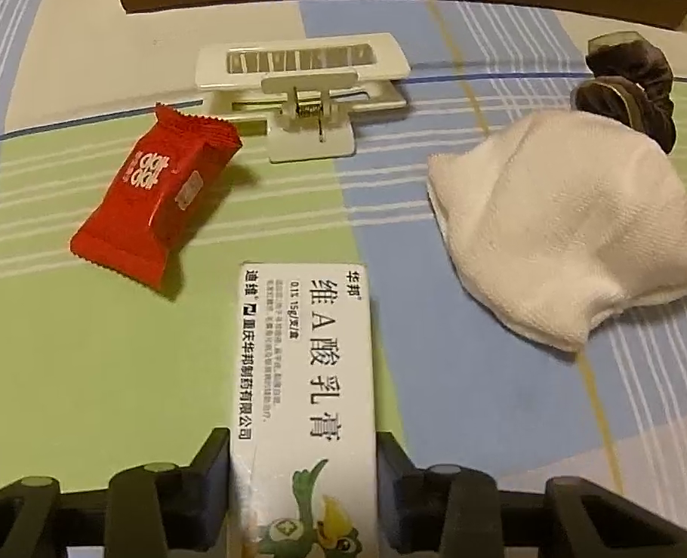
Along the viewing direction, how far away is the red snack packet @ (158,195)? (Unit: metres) 0.180m.
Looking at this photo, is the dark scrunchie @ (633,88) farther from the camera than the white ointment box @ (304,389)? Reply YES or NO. YES.
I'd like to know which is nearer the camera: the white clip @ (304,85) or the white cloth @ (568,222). The white cloth.
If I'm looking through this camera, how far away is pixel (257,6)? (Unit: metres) 0.263m.
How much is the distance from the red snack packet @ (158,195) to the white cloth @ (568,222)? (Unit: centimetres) 13.3cm.
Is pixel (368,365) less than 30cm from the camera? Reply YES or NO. YES.
